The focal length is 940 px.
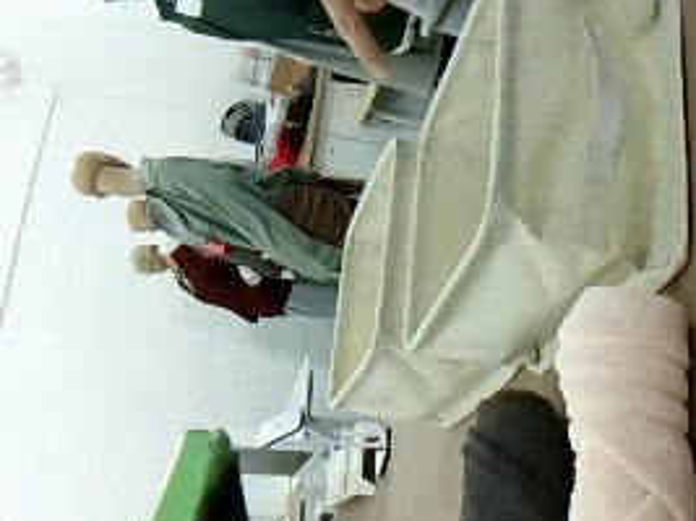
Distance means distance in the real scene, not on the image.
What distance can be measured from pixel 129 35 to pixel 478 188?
4113 millimetres

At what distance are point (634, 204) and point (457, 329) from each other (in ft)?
0.617

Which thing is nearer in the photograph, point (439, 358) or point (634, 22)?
point (634, 22)

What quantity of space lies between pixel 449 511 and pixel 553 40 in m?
0.597

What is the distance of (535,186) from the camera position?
0.539 meters

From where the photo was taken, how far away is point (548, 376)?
770mm

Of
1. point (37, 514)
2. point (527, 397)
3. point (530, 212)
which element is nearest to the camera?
point (530, 212)

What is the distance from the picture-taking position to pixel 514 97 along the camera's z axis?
1.810ft

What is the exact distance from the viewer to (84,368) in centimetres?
477.3

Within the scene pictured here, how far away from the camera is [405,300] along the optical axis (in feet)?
2.640

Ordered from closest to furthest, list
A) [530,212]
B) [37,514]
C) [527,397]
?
[530,212] < [527,397] < [37,514]

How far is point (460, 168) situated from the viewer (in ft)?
2.509

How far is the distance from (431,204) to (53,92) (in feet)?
15.600

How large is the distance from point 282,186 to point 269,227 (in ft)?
0.426

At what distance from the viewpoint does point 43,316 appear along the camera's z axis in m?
4.777

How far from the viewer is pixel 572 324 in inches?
21.29

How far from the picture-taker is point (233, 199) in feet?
8.793

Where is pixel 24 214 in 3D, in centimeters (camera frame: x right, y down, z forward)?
(-174.5, -22.3, 489.7)

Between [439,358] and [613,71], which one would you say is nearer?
[613,71]

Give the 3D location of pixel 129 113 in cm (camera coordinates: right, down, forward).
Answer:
(-124.8, -80.5, 520.6)

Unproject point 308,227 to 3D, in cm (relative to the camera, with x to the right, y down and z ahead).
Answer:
(-11.5, -9.3, 275.0)

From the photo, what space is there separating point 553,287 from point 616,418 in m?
0.111

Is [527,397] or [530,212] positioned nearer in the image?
[530,212]
